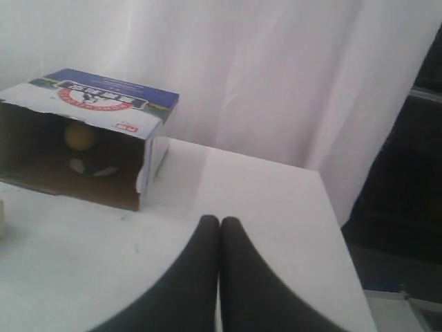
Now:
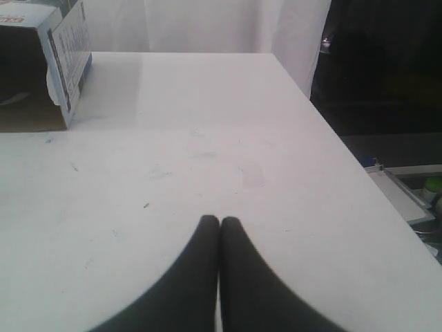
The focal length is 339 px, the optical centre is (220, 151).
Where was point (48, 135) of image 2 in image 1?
[124, 212]
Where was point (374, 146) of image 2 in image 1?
[405, 272]
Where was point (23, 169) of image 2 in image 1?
[101, 241]
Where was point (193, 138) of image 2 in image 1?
hidden
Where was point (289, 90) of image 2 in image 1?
[326, 218]
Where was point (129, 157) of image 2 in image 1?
hidden
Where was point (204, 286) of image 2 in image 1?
on the gripper
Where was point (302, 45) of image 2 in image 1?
[347, 173]
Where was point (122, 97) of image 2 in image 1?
[185, 189]
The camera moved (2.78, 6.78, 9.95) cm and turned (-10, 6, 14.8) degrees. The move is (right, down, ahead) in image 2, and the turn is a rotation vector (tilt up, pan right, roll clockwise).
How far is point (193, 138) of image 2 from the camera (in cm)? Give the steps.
Same point in image 1: hidden, so can't triangulate
Depth by eye: about 44.5 cm
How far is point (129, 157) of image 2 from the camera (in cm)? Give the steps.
Same point in image 1: hidden, so can't triangulate
Depth by eye: about 40.8 cm
